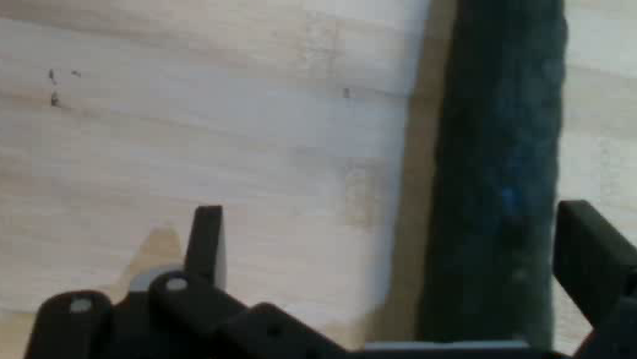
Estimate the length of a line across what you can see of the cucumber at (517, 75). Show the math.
Real size ≈ 4.0 cm
Opposite edges: (445, 69), (564, 80)
Size in pixels = √((564 - 445)² + (80 - 69)²) = 120 px
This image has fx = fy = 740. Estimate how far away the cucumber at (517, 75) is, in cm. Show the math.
Distance = focal length · real size / size in pixels = 740 · 4.0 / 120 = 24.7 cm
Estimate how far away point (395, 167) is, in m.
0.24
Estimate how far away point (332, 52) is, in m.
0.25
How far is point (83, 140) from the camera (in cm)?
22.6
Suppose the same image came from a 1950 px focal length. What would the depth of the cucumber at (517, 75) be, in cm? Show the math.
Distance = focal length · real size / size in pixels = 1950 · 4.0 / 120 = 65.0 cm
